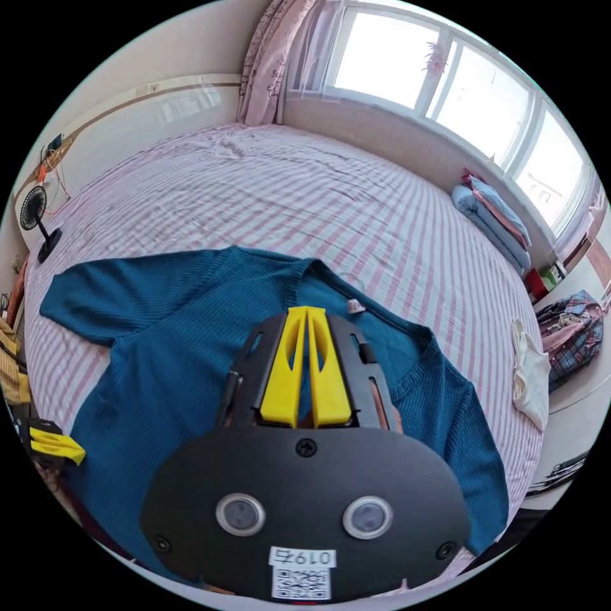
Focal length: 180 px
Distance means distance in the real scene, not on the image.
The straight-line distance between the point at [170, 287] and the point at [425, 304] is 61.8 centimetres.
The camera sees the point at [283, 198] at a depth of 55.6 centimetres.
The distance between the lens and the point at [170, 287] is 31.4 centimetres.
